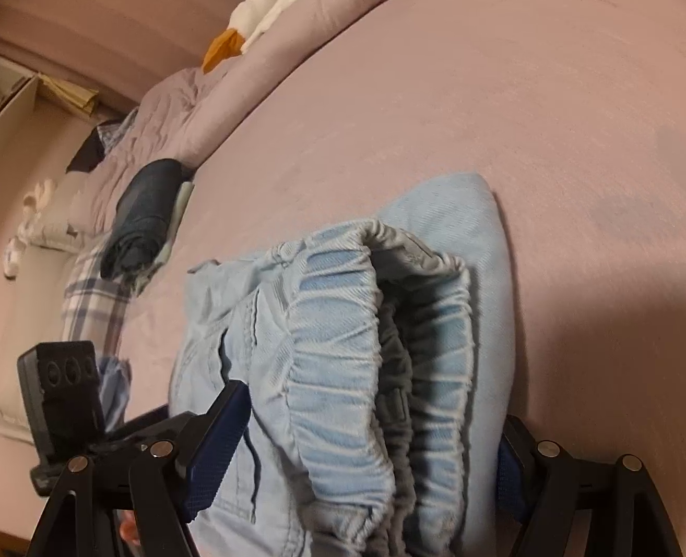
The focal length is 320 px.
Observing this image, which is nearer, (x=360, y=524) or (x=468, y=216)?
(x=360, y=524)

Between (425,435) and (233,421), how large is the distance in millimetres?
62

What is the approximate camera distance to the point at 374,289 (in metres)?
0.079

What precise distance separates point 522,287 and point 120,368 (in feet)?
1.932

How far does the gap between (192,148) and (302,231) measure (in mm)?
483

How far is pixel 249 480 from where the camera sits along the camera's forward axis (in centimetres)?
12.2

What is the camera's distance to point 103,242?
27.39 inches

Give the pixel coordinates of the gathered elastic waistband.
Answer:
(355, 348)

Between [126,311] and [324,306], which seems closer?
[324,306]

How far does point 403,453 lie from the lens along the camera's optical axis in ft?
0.267

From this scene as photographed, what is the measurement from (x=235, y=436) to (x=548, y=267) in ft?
0.397

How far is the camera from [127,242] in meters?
0.480

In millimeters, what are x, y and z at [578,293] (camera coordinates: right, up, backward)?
(74, -4, -82)

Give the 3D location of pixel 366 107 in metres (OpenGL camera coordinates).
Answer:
(0.017, 0.130, -0.221)

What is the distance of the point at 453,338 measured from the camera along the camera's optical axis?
91 millimetres

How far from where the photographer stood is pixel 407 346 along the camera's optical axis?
99 millimetres

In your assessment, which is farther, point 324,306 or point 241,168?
point 241,168

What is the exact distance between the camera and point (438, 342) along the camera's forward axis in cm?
9.3
